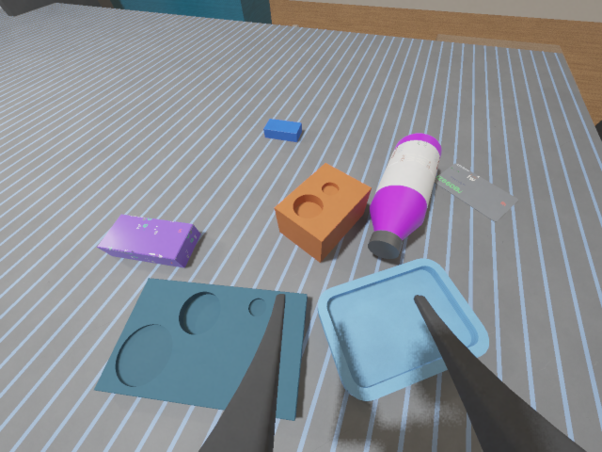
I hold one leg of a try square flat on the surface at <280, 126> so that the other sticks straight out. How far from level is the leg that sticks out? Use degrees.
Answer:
approx. 88°
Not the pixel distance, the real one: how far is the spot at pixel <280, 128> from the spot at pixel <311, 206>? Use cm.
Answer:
approx. 18 cm
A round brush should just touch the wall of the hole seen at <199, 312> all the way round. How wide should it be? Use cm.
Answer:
approx. 4 cm
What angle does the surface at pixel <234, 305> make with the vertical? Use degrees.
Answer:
approx. 90°
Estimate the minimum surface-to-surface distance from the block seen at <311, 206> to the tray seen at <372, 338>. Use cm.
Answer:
approx. 3 cm
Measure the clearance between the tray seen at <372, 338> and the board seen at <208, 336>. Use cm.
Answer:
approx. 1 cm
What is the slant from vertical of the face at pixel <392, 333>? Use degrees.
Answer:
approx. 90°
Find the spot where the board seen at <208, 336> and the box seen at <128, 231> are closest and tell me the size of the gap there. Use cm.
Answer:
approx. 2 cm
